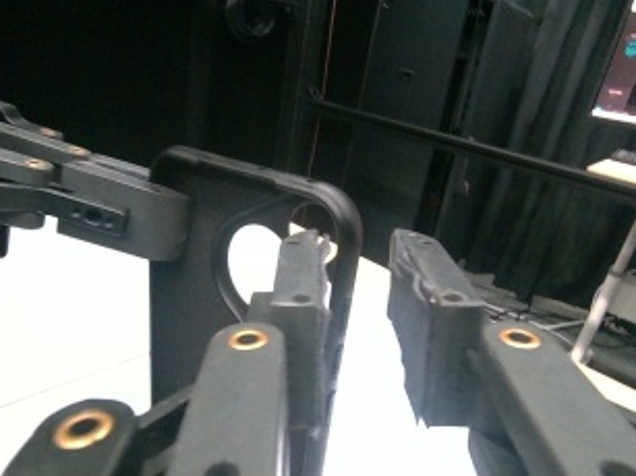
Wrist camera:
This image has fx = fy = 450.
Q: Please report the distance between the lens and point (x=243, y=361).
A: Roughly 63mm.
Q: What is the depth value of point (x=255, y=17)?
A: Roughly 1301mm.
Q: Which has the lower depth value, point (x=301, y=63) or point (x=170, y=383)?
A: Point (x=170, y=383).
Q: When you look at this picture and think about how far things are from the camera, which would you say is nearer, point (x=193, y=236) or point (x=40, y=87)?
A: Point (x=193, y=236).
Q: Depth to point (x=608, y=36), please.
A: Roughly 1690mm.
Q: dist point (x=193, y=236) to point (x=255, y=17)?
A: Roughly 1326mm.
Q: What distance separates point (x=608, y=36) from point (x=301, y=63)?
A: Roughly 1202mm.
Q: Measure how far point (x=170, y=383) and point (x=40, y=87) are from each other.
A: Roughly 1137mm.
